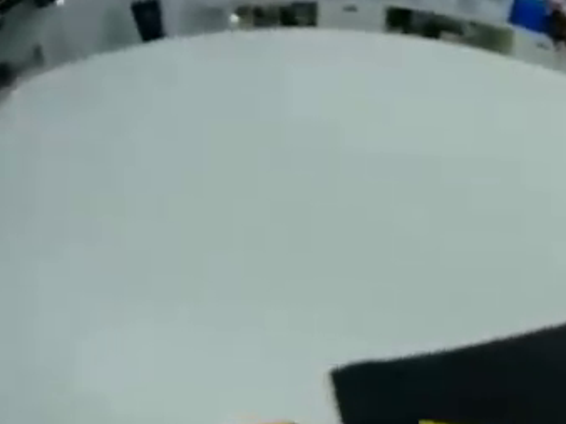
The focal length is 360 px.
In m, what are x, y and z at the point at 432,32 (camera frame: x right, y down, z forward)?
(1.617, -2.199, 3.565)

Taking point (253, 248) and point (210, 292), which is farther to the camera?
point (253, 248)

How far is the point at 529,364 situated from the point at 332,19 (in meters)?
2.145

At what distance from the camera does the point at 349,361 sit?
14.7cm

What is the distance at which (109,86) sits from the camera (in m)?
0.592

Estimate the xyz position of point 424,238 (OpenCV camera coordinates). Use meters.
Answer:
(0.086, 0.015, 0.206)

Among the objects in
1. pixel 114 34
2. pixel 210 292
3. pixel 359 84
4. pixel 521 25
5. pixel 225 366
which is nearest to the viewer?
pixel 225 366

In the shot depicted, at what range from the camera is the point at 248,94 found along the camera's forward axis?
1.405ft

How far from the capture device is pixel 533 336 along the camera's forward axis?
142 mm

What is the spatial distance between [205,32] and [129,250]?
250.1 cm

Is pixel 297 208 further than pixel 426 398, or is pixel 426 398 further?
pixel 297 208

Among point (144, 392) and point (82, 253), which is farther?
point (82, 253)

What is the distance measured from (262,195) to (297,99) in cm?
19.1

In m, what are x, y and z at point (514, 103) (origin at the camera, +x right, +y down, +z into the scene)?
(0.320, -0.174, 0.419)

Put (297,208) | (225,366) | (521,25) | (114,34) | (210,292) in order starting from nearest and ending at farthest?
(225,366) → (210,292) → (297,208) → (114,34) → (521,25)

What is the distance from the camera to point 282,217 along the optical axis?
232mm

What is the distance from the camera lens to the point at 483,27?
2244 millimetres

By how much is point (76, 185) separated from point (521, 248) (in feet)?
1.234

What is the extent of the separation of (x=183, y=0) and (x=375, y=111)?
2353 millimetres

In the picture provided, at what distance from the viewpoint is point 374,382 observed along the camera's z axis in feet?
0.445

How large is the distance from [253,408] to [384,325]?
7.4 cm

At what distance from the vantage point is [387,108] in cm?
37.2

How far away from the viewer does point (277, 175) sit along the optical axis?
273 mm
